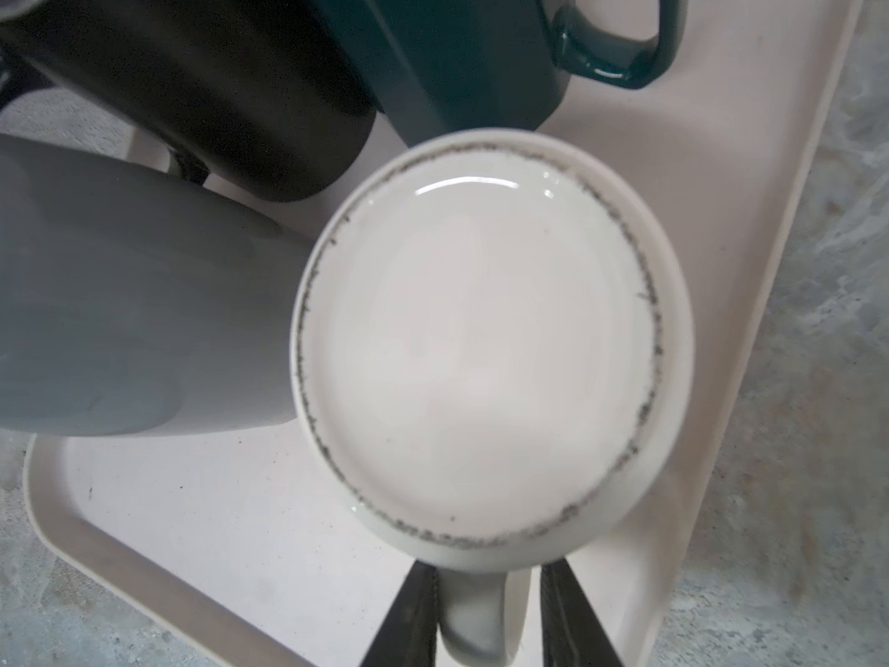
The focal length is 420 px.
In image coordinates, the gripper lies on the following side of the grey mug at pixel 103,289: right.
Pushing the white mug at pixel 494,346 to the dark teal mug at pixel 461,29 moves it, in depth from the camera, farther
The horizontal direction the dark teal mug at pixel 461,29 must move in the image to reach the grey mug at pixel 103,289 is left.
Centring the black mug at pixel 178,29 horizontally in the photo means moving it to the right.
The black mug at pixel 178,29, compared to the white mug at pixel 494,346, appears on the left side in the image.
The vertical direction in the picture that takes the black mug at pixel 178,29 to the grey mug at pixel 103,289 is down.
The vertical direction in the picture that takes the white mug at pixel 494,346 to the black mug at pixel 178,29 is up.
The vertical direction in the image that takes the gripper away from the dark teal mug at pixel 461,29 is down.
